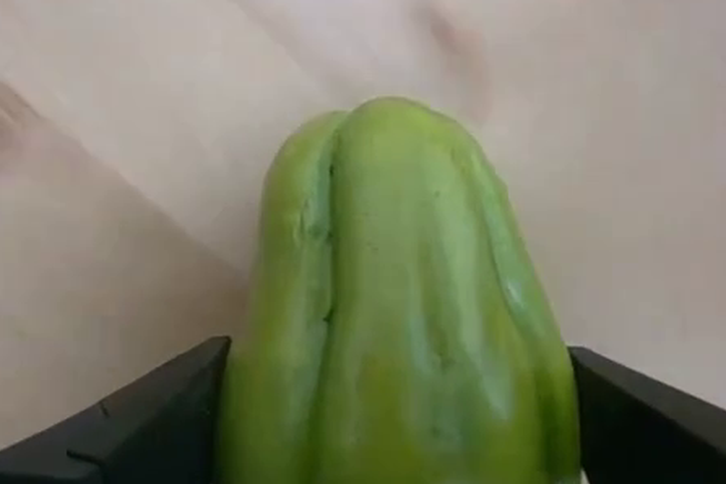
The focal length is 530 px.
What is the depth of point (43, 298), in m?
0.13
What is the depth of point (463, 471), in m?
0.08
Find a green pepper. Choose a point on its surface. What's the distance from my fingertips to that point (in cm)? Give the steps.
Where the fingertips would meet: at (410, 361), depth ~ 10.9 cm
Green pepper: at (392, 328), depth ~ 8.1 cm
Ahead = object depth - fingertip depth = 8.1 - 10.9 = -2.8 cm
Right of the fingertips ~ -0.5 cm
Down from the fingertips ~ -1.0 cm
Total distance = sqrt(ahead**2 + right**2 + down**2) = sqrt((-2.8)**2 + (-0.5)**2 + (-1.0)**2) = 3.0 cm
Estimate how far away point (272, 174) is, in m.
0.10
